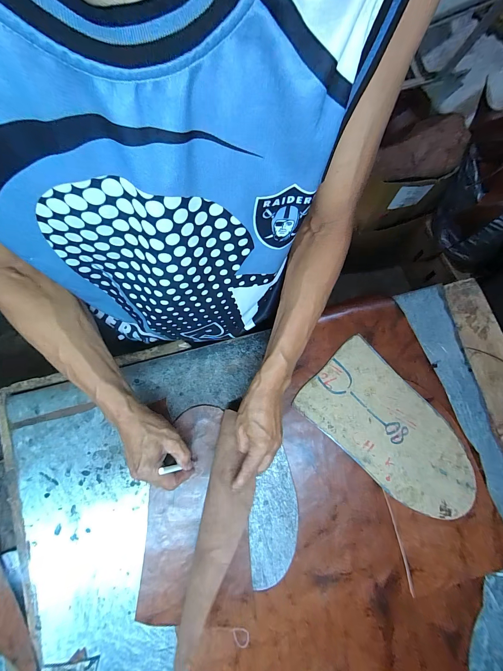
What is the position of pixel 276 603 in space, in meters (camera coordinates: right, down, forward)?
(0.036, 0.393, 0.402)

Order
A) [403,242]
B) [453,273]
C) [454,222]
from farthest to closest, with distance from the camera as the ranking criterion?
[403,242], [453,273], [454,222]

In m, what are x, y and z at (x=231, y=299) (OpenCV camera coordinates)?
(-0.025, -0.045, 0.345)

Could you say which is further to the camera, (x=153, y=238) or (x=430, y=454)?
(x=430, y=454)

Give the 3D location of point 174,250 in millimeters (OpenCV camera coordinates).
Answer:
(-66, -73, 235)

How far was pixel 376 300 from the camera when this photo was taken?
1.610ft

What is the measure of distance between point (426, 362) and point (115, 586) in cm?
60.2

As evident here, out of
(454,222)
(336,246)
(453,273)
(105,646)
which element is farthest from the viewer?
(453,273)

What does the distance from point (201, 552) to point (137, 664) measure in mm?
200

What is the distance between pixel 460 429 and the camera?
0.453m

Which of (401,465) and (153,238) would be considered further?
(401,465)

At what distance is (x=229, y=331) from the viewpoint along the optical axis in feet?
1.389

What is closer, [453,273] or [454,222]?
[454,222]

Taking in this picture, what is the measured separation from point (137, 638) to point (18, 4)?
2.101 ft

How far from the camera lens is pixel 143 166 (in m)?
0.172

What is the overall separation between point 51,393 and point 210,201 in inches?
16.64

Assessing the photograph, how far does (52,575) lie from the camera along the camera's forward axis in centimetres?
40.3

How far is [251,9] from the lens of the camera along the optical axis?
130 millimetres

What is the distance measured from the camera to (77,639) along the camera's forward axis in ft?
1.284

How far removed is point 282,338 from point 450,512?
381 mm

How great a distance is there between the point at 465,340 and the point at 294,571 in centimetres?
47.2

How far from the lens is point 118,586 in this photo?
1.330 feet

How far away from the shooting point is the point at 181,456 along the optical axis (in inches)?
15.14
